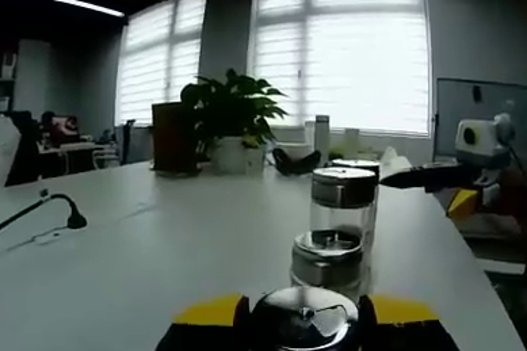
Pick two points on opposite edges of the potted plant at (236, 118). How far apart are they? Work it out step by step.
Real size ~ 30.4 cm
Opposite edges: (195, 133), (277, 105)
Size in the image = sqrt((277 - 195)**2 + (133 - 105)**2) = 87 px
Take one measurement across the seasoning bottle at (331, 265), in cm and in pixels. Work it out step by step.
Real size ~ 4.2 cm
Opposite edges: (291, 265), (361, 265)
Size in the image = 361 - 291 = 70 px
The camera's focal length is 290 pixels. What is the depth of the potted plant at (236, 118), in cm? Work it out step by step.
Depth = focal length * real size / size in the image = 290 * 30.4 / 87 = 101.3 cm
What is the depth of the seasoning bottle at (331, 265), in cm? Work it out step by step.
Depth = focal length * real size / size in the image = 290 * 4.2 / 70 = 17.4 cm
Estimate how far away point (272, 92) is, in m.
0.99
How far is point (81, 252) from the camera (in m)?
0.28
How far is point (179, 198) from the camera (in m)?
0.60
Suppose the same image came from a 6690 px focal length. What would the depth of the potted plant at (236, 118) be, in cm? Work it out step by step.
Depth = focal length * real size / size in the image = 6690 * 30.4 / 87 = 2337.7 cm
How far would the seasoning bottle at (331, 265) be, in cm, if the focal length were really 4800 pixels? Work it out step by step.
Depth = focal length * real size / size in the image = 4800 * 4.2 / 70 = 288.0 cm
